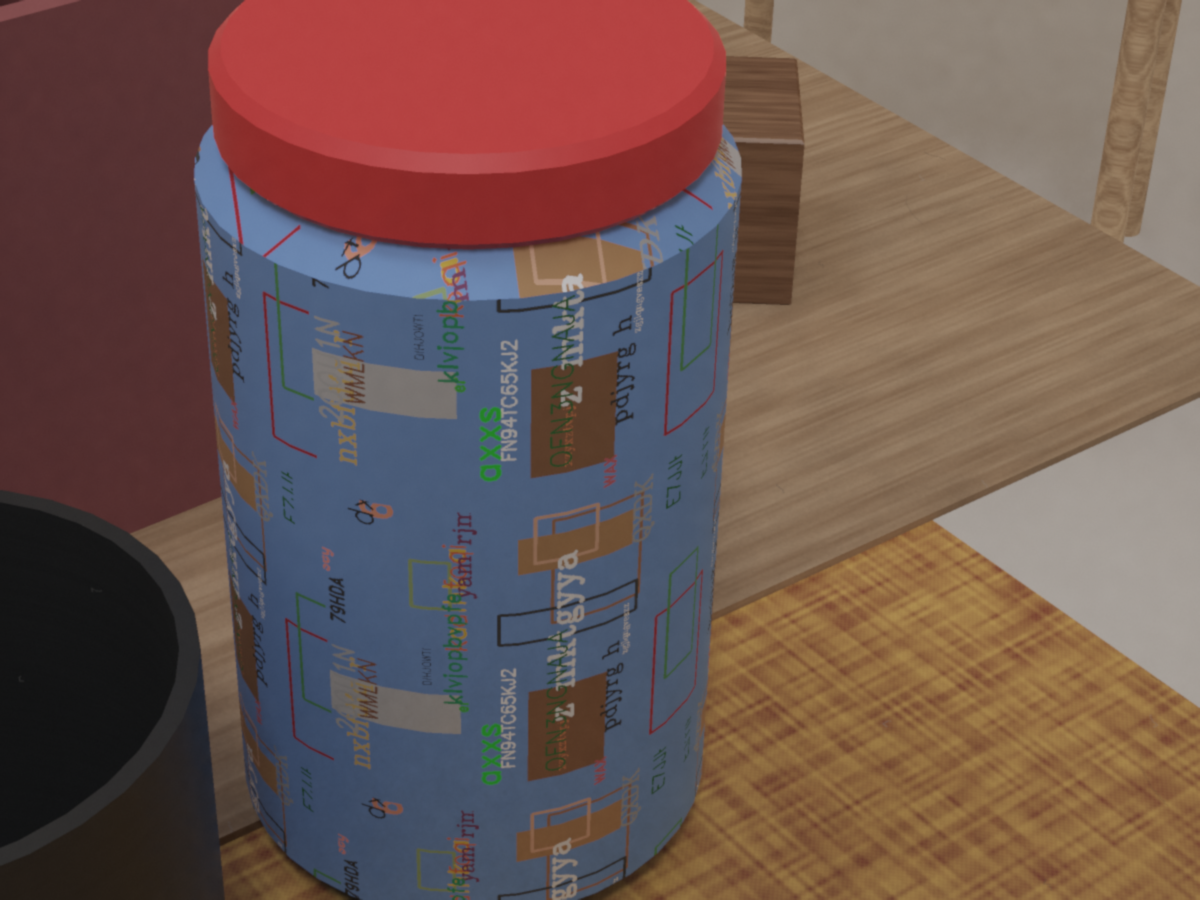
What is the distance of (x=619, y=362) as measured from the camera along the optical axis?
33.6 cm

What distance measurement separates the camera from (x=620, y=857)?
0.397 m

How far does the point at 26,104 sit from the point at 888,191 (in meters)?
0.267

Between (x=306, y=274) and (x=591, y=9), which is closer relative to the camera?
(x=306, y=274)

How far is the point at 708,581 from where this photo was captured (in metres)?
0.388

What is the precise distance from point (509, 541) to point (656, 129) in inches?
2.61

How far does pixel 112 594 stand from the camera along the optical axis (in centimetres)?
35.7

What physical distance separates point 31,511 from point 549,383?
0.086 meters

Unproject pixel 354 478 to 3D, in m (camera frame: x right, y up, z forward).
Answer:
(-0.036, -0.004, 0.343)

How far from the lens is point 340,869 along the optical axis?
394 mm

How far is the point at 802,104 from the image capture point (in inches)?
25.93

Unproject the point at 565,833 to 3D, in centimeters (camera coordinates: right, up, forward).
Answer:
(-0.6, -6.4, 38.6)

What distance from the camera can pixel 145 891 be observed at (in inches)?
12.54

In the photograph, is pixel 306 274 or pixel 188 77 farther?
pixel 188 77

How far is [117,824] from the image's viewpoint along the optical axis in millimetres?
307

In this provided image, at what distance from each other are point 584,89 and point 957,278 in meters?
0.266

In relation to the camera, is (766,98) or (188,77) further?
(766,98)

